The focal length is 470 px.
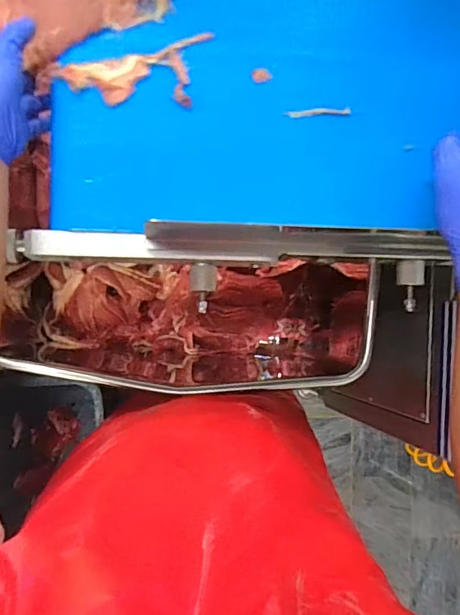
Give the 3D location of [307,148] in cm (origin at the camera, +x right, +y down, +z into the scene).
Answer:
(8.1, -16.8, 52.7)

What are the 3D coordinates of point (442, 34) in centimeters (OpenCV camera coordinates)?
(22.7, -29.1, 54.9)

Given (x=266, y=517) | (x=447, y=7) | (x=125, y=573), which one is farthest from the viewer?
(x=447, y=7)

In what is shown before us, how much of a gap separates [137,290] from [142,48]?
56.9 cm

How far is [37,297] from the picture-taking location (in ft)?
3.417

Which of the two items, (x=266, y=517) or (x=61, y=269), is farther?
(x=61, y=269)

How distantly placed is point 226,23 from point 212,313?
601 mm

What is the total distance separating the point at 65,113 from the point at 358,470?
123.7cm

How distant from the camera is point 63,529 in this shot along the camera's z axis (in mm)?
220

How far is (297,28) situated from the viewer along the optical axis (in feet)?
1.707

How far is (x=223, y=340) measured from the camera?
1.060 meters

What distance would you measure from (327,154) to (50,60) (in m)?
0.299

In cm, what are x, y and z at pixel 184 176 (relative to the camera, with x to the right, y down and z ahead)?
(-5.0, -13.7, 51.2)

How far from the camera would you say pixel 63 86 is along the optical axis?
482 mm

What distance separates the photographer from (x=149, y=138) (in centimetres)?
49.9

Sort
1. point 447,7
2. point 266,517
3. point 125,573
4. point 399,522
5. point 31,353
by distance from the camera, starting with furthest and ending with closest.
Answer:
point 399,522 > point 31,353 > point 447,7 > point 266,517 > point 125,573

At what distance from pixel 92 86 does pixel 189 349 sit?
0.656 metres

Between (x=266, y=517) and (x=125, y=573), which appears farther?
(x=266, y=517)

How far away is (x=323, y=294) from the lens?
4.342ft

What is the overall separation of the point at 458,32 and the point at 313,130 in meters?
0.192

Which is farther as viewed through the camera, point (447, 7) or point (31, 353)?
point (31, 353)

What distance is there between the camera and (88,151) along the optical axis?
1.597 feet

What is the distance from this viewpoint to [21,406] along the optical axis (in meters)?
1.049
